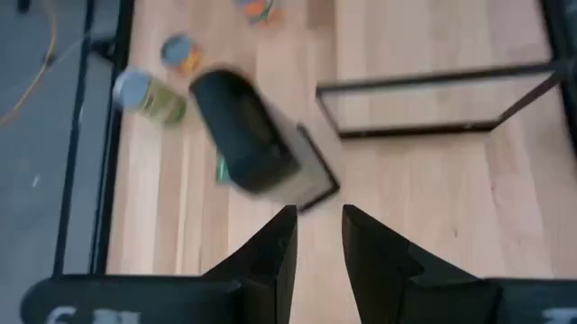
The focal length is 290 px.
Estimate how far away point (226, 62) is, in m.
0.529
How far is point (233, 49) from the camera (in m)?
0.530
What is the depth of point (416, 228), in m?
0.390
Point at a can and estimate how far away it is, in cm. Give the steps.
Pixel: (142, 94)
Edges: (144, 114), (156, 78)
Apparent size = √((156 - 144)² + (114 - 78)²) = 38 px
Real size ≈ 6.1 cm
Distance from the camera = focal length × real size / apparent size = 290 × 6.1 / 38 = 46.6 cm
